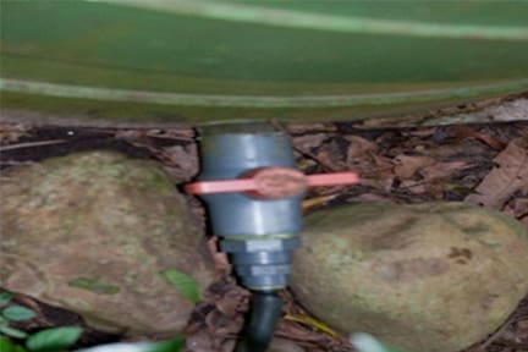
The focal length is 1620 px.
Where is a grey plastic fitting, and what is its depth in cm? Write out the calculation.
Location: (247, 213)
Endpoints: (234, 124), (270, 289)
Span in the image = √((270 - 234)² + (289 - 124)²) = 169 px
True span ≈ 10.5 cm
Distance = focal length · true span / span in the image = 1620 · 10.5 / 169 = 100.7 cm
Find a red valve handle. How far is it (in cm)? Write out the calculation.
Location: (271, 182)
Endpoints: (186, 188), (357, 177)
Span in the image = √((357 - 186)² + (188 - 177)²) = 171 px
True span ≈ 10.5 cm
Distance = focal length · true span / span in the image = 1620 · 10.5 / 171 = 99.5 cm
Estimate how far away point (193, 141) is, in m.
1.099
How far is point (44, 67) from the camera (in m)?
0.920
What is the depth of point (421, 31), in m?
0.891
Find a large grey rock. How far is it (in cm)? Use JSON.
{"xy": [414, 271], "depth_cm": 109.0}
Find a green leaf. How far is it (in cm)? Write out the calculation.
Location: (53, 340)
Endpoints: (27, 346), (82, 331)
Span in the image = √((82 - 27)² + (346 - 331)²) = 57 px
True span ≈ 3.4 cm
Distance = focal length · true span / span in the image = 1620 · 3.4 / 57 = 96.6 cm
